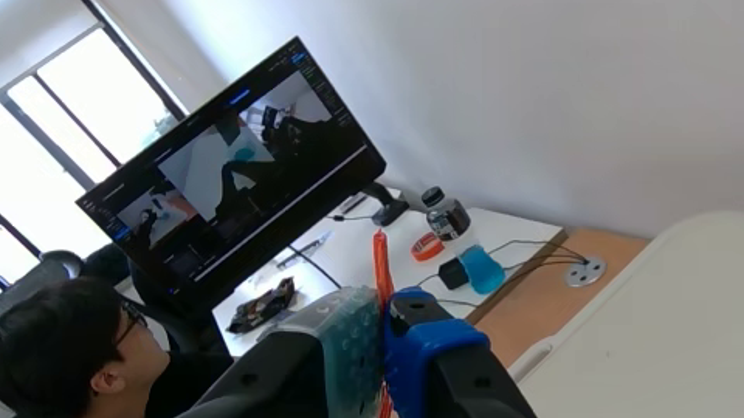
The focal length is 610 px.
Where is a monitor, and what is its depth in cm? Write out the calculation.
Position in the image: (225, 191)
Opposite edges: (134, 262), (343, 102)
Apparent size = √((343 - 134)² + (262 - 102)²) = 263 px
True size ≈ 61.3 cm
Distance from the camera = focal length × true size / apparent size = 610 × 61.3 / 263 = 142.2 cm
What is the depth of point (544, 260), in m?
1.158
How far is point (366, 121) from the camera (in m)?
1.716
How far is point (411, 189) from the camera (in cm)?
183.4
